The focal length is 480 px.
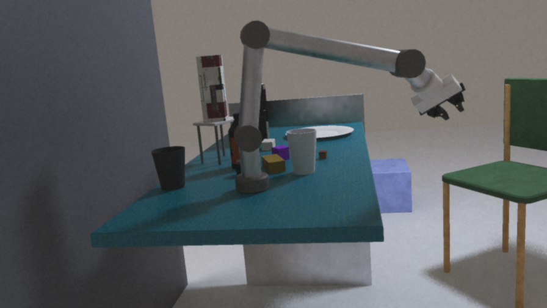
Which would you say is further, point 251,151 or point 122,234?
point 251,151

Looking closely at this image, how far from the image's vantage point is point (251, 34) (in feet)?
3.359

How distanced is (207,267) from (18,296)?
53.60 inches

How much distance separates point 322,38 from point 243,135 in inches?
10.75

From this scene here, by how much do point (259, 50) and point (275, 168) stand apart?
341mm

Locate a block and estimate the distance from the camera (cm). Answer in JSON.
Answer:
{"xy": [281, 151], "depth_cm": 139.0}

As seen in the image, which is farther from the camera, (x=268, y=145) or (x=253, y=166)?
(x=268, y=145)

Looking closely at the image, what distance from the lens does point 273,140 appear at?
158.3 cm

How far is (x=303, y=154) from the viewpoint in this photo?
3.940ft

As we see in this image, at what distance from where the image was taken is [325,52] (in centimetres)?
102.2

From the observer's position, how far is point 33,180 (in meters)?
1.229

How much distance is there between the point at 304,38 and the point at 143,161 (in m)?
1.068

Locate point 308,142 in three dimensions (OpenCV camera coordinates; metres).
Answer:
(0.088, -0.028, 1.194)

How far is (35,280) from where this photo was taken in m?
1.219

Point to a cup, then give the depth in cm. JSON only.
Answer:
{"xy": [302, 150], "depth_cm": 119.7}

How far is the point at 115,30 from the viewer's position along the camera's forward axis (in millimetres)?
1704

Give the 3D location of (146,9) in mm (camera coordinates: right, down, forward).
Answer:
(-528, -599, 1980)

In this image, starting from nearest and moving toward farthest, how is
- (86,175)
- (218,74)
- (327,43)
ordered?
(327,43) < (218,74) < (86,175)

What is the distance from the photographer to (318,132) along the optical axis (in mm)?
1783
